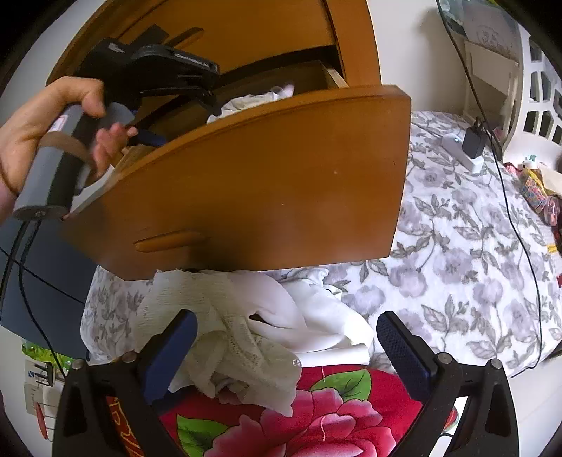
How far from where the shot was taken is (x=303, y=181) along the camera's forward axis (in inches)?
4.50

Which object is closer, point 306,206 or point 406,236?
point 306,206

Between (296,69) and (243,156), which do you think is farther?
(296,69)

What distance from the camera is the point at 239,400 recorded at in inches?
5.15

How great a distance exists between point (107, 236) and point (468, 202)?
55.6 centimetres

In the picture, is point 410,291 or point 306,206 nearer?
point 306,206

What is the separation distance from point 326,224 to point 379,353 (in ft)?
0.672

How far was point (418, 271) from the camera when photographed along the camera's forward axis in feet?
0.905

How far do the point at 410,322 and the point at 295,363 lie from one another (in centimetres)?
21.0

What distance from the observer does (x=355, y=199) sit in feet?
0.406

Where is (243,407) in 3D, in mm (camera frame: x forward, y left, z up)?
(127, 30, -120)

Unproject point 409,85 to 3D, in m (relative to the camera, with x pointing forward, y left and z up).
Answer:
(0.424, -0.372, 0.482)

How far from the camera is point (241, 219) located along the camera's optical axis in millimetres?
145

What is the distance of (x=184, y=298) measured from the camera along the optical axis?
0.456 ft

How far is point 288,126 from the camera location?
8.6cm

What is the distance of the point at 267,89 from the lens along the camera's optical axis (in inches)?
11.99

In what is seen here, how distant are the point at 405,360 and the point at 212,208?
0.141 metres

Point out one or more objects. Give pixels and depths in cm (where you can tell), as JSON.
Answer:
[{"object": "white wall", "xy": [414, 45]}, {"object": "bed", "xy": [456, 267], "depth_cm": 25.6}, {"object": "red flowered blanket", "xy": [315, 411], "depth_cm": 12.2}]
